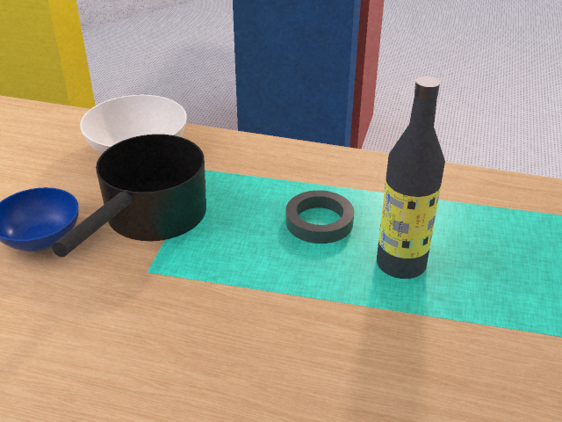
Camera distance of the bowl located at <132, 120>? around 1329 mm
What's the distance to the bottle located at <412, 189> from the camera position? around 912 mm
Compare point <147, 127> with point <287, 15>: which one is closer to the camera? point <147, 127>
